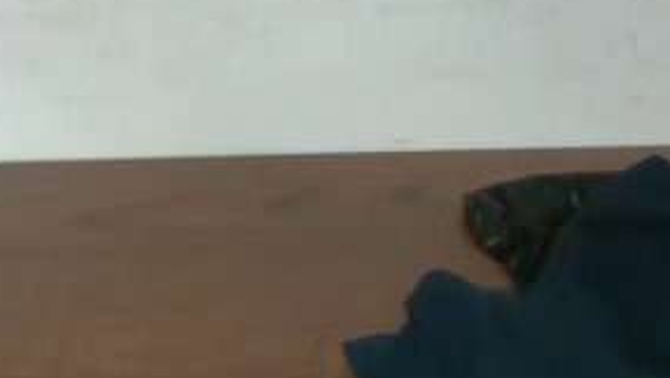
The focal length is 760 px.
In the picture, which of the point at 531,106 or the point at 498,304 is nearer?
the point at 498,304

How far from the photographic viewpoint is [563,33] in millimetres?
572

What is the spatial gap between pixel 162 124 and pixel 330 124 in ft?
0.427

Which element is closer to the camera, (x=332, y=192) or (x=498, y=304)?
(x=498, y=304)

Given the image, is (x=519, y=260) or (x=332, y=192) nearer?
(x=519, y=260)

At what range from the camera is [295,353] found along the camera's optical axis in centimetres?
38.9

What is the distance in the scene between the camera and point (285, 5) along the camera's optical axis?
0.559m

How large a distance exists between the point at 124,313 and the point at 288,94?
234mm

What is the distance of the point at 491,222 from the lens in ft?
1.568

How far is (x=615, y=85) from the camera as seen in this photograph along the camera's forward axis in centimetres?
59.1

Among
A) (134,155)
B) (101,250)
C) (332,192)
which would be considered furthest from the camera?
(134,155)

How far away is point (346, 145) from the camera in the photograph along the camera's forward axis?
0.608 meters

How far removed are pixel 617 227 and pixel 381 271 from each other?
0.454 ft

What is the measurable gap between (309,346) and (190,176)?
0.228m

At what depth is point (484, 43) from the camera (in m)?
0.574

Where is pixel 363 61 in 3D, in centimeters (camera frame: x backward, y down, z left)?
(-57.8, -9.4, -2.1)

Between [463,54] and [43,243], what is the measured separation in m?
0.327

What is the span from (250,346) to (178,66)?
0.262 metres

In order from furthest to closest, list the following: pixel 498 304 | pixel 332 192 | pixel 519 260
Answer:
pixel 332 192 → pixel 519 260 → pixel 498 304

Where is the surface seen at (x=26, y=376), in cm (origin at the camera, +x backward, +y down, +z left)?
(-37.3, 9.4, 15.3)

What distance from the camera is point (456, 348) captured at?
14.52 inches

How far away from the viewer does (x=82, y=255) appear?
477mm

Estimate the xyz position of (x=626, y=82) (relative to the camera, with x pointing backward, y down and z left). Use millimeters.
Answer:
(-590, -82, -227)
